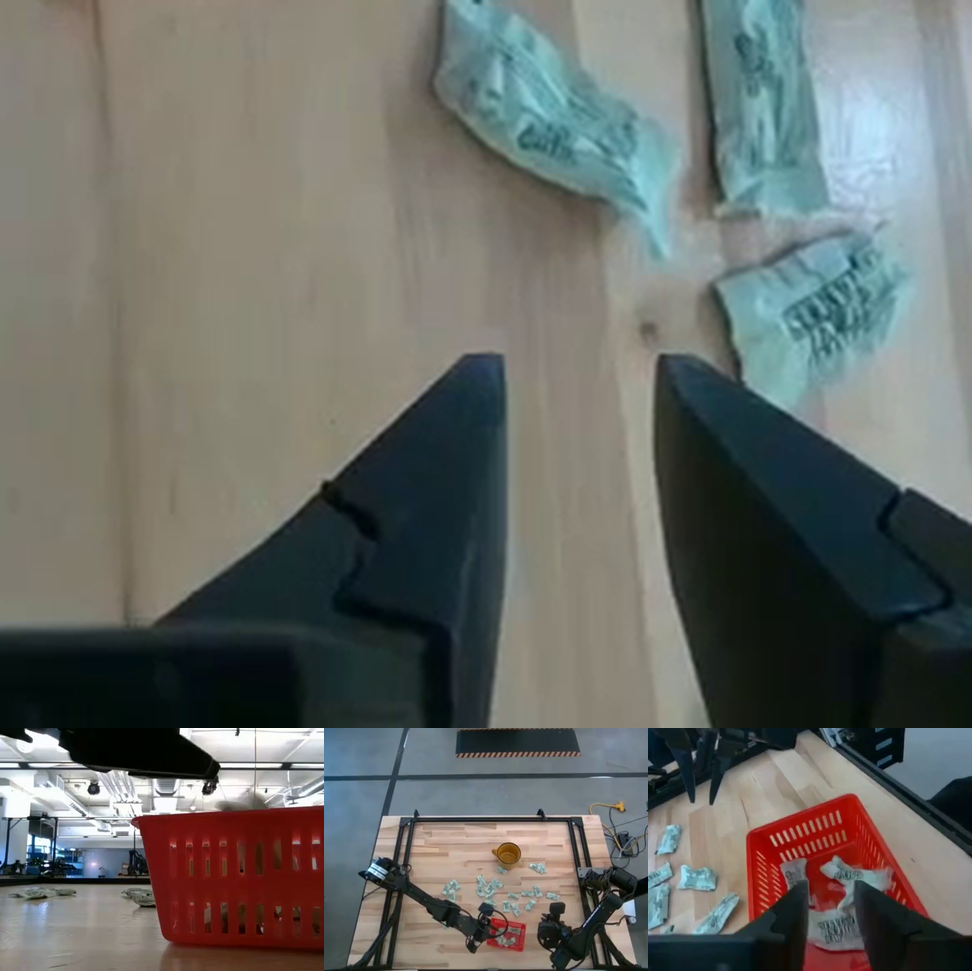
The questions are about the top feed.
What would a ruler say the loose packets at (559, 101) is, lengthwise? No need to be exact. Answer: 6 cm.
